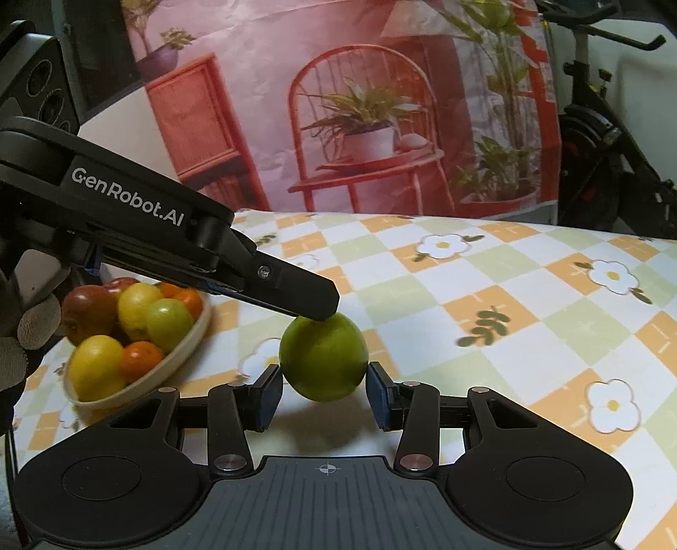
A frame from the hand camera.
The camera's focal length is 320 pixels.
(1) Is the part of the cream bowl at <186, 351> lost if only the right half of the frame is kept?
Solution: yes
(2) If a hook dragged the cream bowl at <186, 351> horizontally until it reached the nearer side edge of the picture, would it move right or left?
Solution: left
